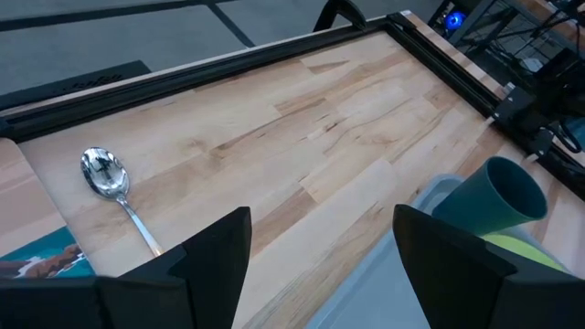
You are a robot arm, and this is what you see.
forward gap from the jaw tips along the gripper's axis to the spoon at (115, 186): 160 millimeters.
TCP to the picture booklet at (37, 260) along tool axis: 99 millimeters.
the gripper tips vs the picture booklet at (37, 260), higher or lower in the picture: Higher.
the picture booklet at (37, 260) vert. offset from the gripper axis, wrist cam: Down 96 millimeters.
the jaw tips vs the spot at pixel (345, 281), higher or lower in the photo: Higher.
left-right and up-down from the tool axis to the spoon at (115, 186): Left 182 millimeters, down 58 millimeters.
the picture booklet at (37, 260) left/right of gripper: Left.
